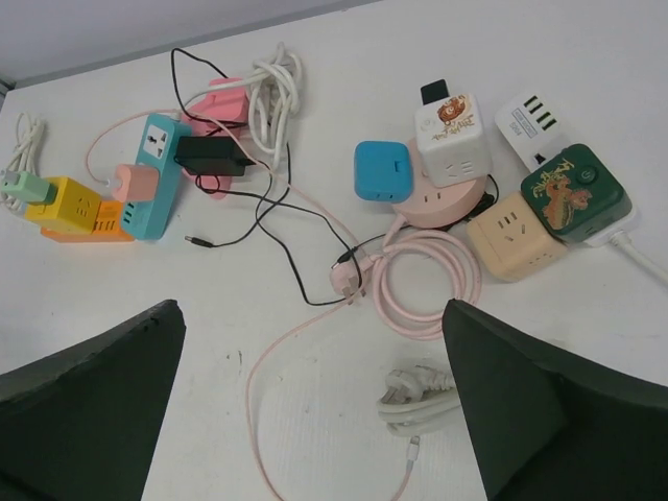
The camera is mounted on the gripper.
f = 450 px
Query: Viewing the camera frame through a mirror by mistake, on which side of the gripper would the white USB charger seem to be, right or left?
A: left
B: right
Result: A
Query: Measuring the gap starting at the blue plug at pixel (383, 171) and ending at the gripper, which direction would the ruler point, from the camera's view, left or right?
A: left
B: right
Result: A
Query: In a horizontally flipped copy of this photo, is the blue plug at pixel (383, 171) to the left or right of the white USB charger?
A: left
B: right
Result: B
Query: Looking from the camera, on which side of the black adapter would you find the pink round socket at pixel (444, 203), left or right?
A: left
B: right
Result: B
Query: Would a gripper nudging the green cube at pixel (572, 193) straight to the image's vertical midline push it left or right?
A: right
B: left
Result: B
Query: To bring the black adapter to the middle of the view, should the viewport pan right or left?
A: left
B: right
Result: A
